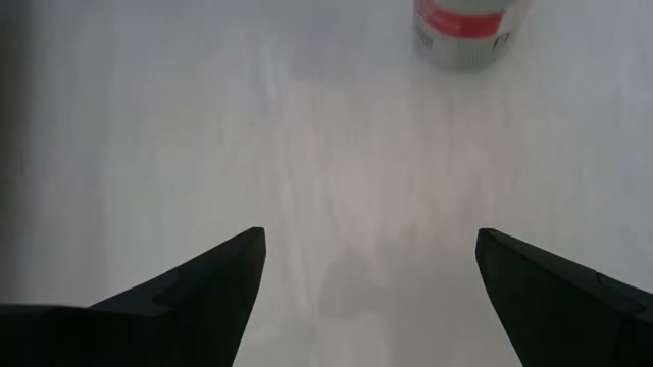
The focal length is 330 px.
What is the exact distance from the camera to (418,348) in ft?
0.55

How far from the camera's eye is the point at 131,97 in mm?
234

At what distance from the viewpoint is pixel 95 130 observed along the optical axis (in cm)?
23.6

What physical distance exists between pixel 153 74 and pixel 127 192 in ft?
0.28

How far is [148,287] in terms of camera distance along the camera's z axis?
0.07m

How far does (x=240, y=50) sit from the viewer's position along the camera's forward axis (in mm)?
221

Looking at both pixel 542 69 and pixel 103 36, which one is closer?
pixel 542 69

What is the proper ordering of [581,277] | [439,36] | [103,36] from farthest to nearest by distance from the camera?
[103,36]
[439,36]
[581,277]

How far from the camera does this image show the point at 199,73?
225 mm

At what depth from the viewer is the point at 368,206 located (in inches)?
7.24

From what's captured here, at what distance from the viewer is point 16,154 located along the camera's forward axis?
24.8 cm

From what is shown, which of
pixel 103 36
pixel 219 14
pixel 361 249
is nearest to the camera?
pixel 361 249

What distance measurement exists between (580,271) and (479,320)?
0.10 m

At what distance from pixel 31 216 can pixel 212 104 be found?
0.515 feet

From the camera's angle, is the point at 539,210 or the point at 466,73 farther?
the point at 466,73

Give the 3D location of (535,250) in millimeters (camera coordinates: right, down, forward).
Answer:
(53, 16, 85)

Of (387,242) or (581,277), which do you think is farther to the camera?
(387,242)

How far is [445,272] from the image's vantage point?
0.556ft

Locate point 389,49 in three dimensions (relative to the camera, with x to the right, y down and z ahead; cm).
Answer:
(3.6, -8.3, 19.8)

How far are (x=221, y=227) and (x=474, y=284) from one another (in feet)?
0.48

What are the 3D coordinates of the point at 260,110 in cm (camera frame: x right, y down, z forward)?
(-4.4, -4.8, 20.9)

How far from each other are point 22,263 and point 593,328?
12.32 inches

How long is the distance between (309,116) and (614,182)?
0.16 metres
